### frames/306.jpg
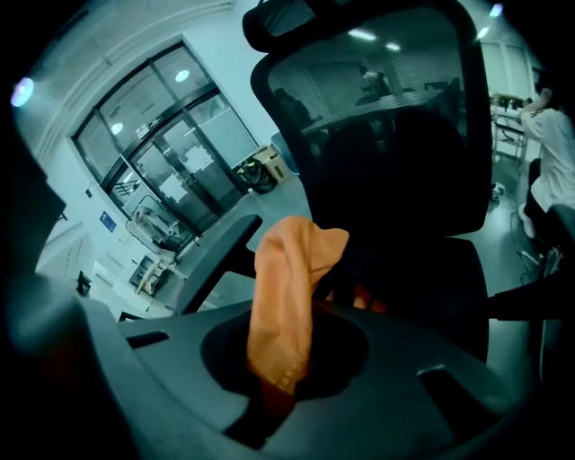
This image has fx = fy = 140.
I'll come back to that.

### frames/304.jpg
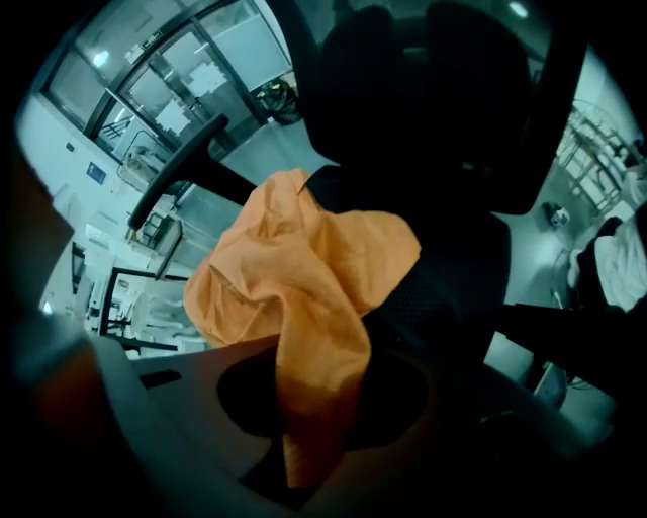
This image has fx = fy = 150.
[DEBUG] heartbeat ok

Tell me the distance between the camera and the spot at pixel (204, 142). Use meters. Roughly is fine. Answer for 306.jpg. About 2.3 m
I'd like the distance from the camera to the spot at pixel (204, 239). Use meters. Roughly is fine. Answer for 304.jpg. About 1.2 m
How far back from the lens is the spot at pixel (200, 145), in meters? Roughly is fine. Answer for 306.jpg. About 2.3 m
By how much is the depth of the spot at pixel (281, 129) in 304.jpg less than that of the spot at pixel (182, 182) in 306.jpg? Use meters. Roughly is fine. 0.5 m
